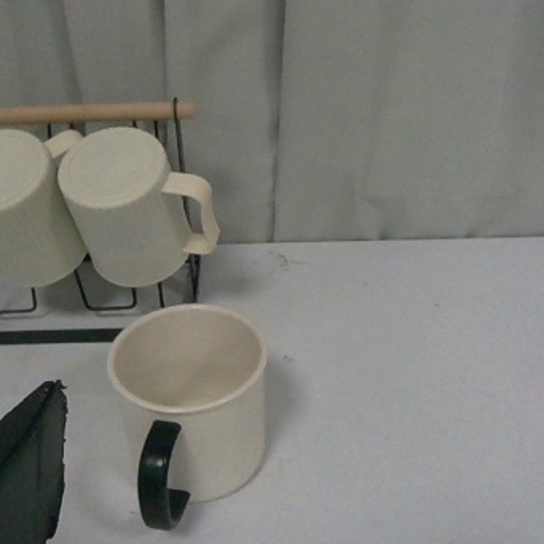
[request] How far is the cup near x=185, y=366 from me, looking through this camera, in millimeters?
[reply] 442 millimeters
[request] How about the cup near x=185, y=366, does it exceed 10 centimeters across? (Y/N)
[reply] N
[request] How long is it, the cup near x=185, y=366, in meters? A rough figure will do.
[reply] 0.12 meters
